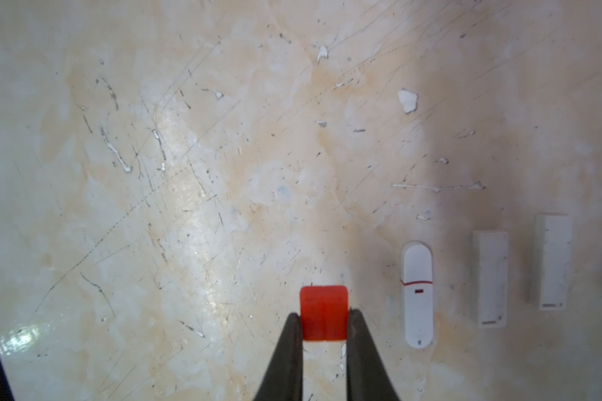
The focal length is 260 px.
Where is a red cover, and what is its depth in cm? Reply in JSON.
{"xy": [323, 303], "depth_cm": 9.0}
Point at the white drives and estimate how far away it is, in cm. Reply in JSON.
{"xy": [418, 295], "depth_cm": 15.3}
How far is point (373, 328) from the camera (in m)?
0.161
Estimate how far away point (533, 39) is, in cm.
15.3
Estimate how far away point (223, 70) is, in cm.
14.2
